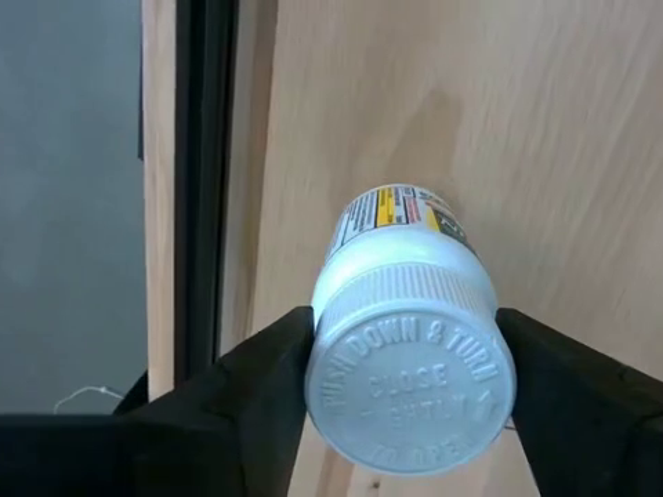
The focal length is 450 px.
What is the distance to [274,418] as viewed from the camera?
0.075m

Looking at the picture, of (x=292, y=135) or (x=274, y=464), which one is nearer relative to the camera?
(x=274, y=464)

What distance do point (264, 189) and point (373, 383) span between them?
123mm

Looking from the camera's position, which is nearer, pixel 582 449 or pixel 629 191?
pixel 582 449

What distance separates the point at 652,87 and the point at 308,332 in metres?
0.147

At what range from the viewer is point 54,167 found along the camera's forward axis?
3.947ft

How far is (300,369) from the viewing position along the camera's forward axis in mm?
89

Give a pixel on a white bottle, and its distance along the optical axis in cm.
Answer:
[408, 344], 8.8 cm

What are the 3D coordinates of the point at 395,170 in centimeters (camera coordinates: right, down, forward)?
(2.7, -3.2, 18.2)

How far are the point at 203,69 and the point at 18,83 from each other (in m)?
1.206

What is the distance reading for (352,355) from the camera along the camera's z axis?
0.295ft

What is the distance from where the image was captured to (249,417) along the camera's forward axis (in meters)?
0.064

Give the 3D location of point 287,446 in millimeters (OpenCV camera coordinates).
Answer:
(-8, 38, 85)

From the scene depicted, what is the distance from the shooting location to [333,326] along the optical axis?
0.090m

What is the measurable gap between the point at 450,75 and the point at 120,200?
3.940 feet

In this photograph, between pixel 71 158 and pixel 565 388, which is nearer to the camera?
pixel 565 388

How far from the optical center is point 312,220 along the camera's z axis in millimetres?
197

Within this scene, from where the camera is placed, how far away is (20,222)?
4.251 ft
